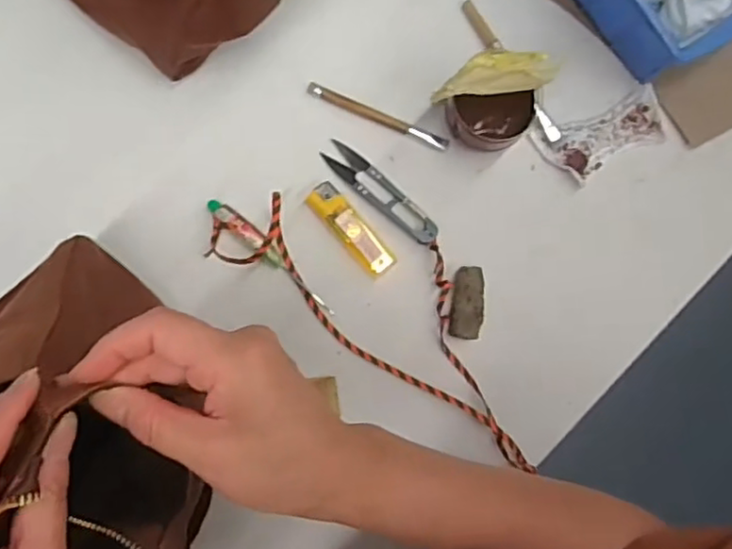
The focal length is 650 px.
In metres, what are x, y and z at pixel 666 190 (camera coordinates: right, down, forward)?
(0.229, -0.064, 0.498)

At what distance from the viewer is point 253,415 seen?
26.9 centimetres

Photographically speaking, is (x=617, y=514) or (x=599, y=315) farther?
(x=599, y=315)

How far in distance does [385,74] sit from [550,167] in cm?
14.3

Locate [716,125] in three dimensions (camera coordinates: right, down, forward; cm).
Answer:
(26.8, -11.4, 49.9)

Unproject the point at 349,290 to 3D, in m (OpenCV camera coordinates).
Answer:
(-0.012, 0.011, 0.476)

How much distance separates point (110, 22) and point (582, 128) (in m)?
0.350

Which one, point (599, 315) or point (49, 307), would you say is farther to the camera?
point (599, 315)

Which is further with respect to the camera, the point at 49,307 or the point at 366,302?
the point at 366,302

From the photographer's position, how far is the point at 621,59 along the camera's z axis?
0.494 meters

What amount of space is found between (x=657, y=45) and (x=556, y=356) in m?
0.233

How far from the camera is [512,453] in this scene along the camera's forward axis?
469mm

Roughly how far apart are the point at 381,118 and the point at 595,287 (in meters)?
0.206

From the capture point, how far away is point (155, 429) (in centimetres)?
27.6

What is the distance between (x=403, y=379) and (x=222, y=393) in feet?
0.732

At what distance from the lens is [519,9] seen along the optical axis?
0.498 m

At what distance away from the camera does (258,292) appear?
46.8 centimetres

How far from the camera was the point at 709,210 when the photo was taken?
0.503m

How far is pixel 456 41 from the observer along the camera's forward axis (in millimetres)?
498

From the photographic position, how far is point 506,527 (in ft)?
1.022

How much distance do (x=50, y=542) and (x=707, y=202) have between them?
19.10 inches
